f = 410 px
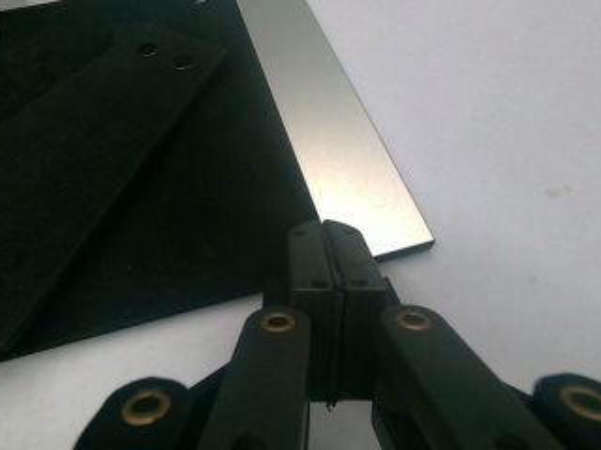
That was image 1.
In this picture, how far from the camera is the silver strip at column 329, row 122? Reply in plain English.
The silver strip at column 329, row 122 appears at a camera distance of 14.3 centimetres.
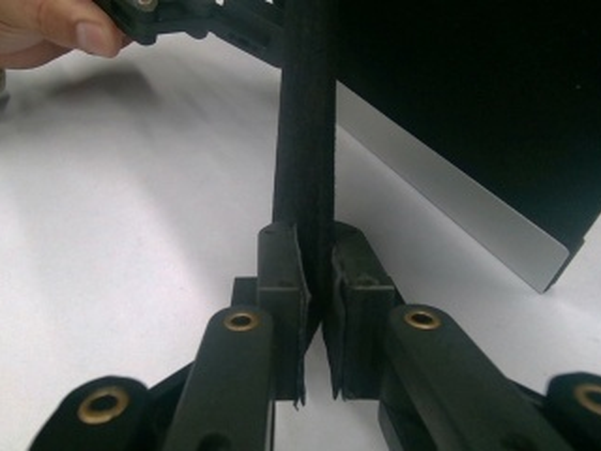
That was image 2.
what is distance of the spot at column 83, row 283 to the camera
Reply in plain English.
The distance between the lens and the spot at column 83, row 283 is 16.0 centimetres.
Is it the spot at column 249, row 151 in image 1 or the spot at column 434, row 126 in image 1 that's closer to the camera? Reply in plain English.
From the camera's viewpoint, the closer of the spot at column 249, row 151 in image 1 and the spot at column 434, row 126 in image 1 is the spot at column 249, row 151 in image 1.
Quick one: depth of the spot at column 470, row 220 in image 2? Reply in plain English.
The spot at column 470, row 220 in image 2 is at a depth of 15.6 centimetres.
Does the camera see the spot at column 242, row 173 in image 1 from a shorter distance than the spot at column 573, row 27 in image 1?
Yes
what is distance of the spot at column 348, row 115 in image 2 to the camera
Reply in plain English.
The camera sees the spot at column 348, row 115 in image 2 at a depth of 19.1 centimetres.
